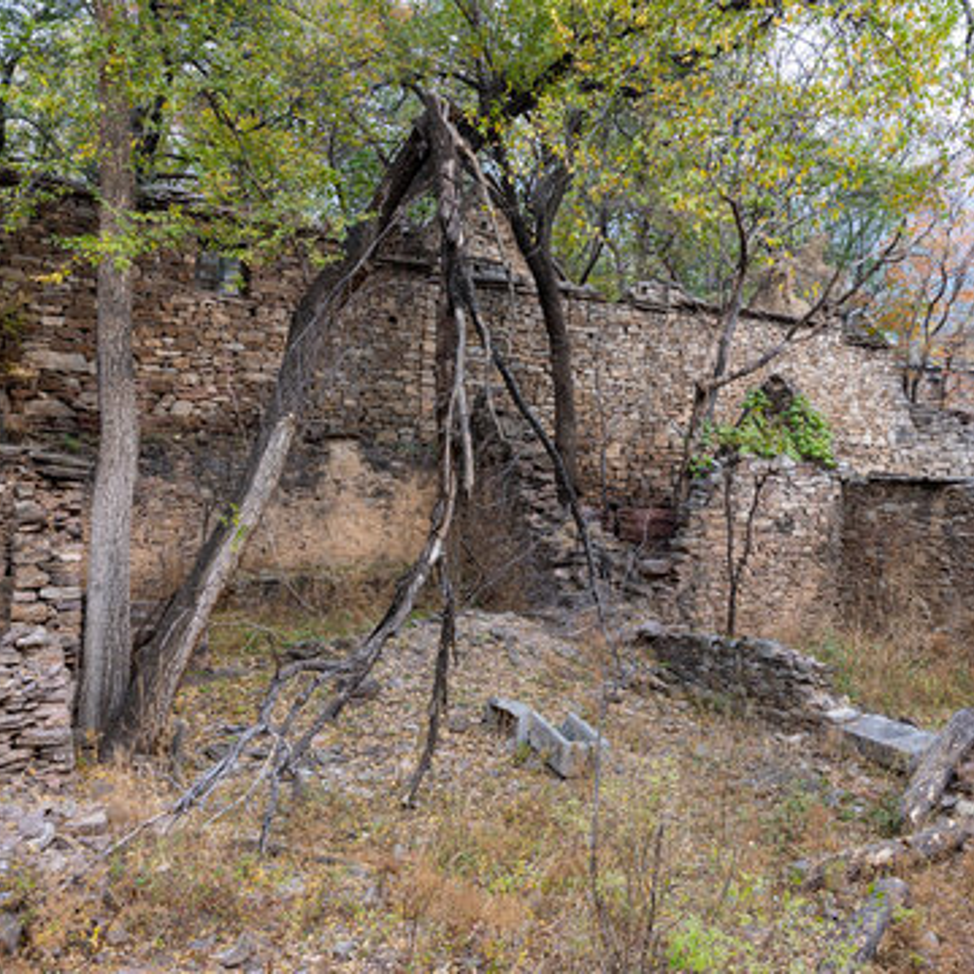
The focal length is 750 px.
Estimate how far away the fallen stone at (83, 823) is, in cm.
393.8
